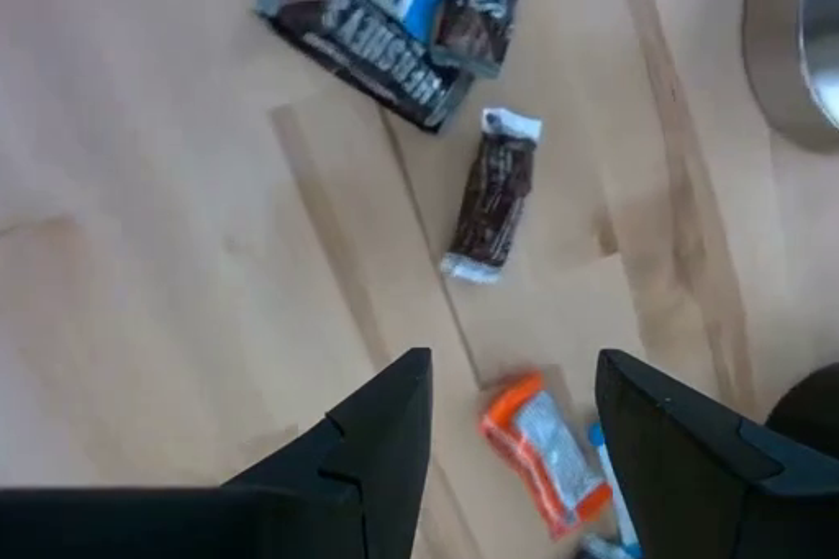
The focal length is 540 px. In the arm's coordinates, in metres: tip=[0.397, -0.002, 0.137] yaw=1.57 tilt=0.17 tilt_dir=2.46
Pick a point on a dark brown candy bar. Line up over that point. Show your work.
Dark brown candy bar: at (338, 28)
Spot straight below the gripper: (470, 264)
Offset right in the picture ≈ -0.052 m
Offset up in the picture ≈ 0.094 m
Picture right, in the arm's axes = (cos(yaw), sin(yaw)) = (cos(1.57), sin(1.57)) = (0.001, 1.000)
Picture up, in the arm's axes = (-sin(yaw), cos(yaw)) = (-1.000, 0.001)
Move = offset right × picture right + offset up × picture up = -0.052 × (0.001, 1.000) + 0.094 × (-1.000, 0.001) = (-0.094, -0.052) m
New position = tip + move = (0.397, -0.002) + (-0.094, -0.052) = (0.303, -0.054) m
Length of the move = √((-0.094)² + (-0.052)²) = 0.107 m
Lined up already (within 0.02 m)? 0.107 ≥ 0.02, so no
